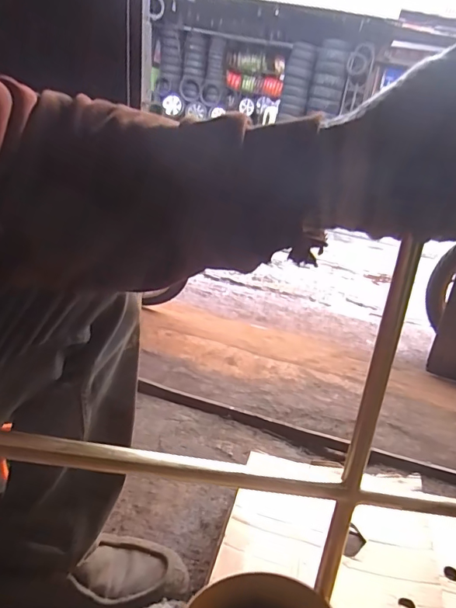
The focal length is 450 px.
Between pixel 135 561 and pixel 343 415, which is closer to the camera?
pixel 135 561

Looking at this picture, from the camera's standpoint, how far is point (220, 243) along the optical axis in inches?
13.35

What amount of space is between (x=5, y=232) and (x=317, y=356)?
1.171 m

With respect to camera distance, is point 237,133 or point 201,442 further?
point 201,442

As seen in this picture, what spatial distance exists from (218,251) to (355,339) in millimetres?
1471

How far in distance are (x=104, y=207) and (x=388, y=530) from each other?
649mm

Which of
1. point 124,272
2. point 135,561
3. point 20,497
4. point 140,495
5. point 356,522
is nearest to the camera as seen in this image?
point 124,272

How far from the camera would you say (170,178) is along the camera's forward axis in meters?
0.322

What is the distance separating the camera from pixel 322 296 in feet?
6.954

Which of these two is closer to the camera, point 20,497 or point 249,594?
point 249,594

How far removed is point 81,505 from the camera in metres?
0.522

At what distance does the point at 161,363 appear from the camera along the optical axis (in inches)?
44.38

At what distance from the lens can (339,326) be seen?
6.003ft

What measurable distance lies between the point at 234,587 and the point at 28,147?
0.345 metres

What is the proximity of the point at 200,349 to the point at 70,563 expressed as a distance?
75.5 cm

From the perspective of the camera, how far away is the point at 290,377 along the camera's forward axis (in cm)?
114.8

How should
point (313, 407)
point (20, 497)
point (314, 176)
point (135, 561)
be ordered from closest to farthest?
point (314, 176) < point (20, 497) < point (135, 561) < point (313, 407)

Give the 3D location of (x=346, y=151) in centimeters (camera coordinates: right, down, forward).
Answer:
(7.5, -9.2, 28.0)

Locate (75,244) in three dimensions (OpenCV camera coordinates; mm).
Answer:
(-111, -42, 351)

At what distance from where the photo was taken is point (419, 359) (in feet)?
5.351

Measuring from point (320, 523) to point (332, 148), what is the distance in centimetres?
60.0

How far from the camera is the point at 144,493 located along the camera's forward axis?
0.755m

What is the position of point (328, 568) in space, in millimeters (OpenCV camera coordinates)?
(79, 206, 320)
